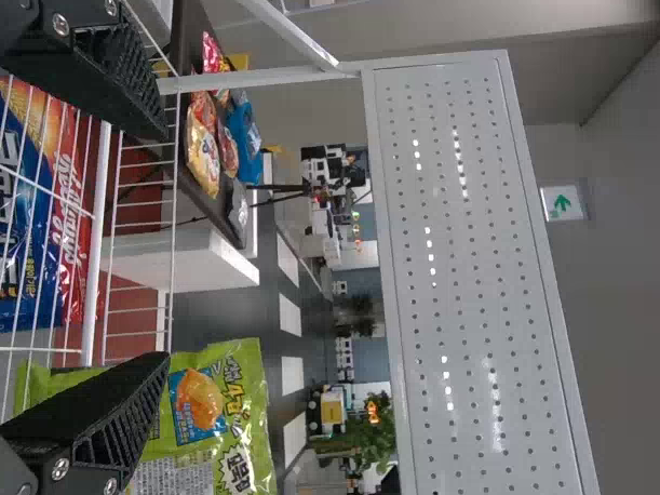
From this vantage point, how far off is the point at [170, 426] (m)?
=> 0.407
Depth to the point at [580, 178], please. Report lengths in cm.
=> 252.3
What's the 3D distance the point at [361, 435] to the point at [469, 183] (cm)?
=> 736.5
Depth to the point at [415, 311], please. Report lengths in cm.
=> 46.3
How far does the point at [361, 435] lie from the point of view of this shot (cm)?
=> 710.8
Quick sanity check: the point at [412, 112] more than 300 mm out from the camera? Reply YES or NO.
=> YES
